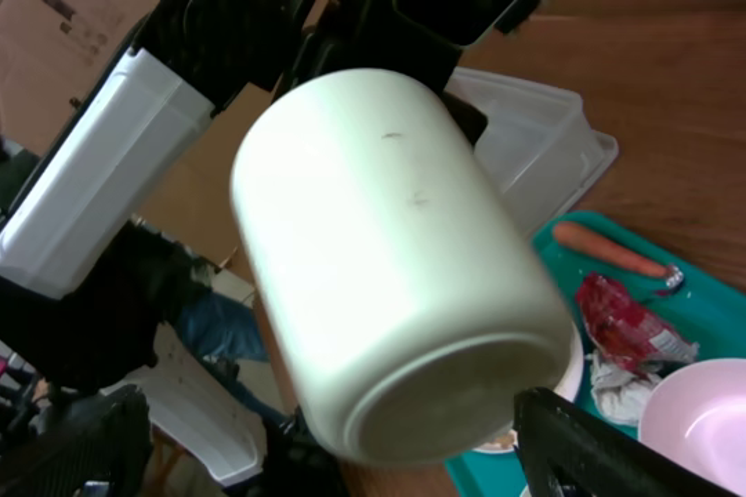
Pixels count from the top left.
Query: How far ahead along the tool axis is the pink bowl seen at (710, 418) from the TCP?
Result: 0.184 m
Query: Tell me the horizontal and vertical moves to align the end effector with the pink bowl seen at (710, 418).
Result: right by 0.287 m, down by 0.189 m
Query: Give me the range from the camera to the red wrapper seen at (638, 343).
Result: 0.392 m
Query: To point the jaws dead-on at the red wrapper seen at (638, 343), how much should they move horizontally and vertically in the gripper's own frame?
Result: right by 0.268 m, down by 0.169 m
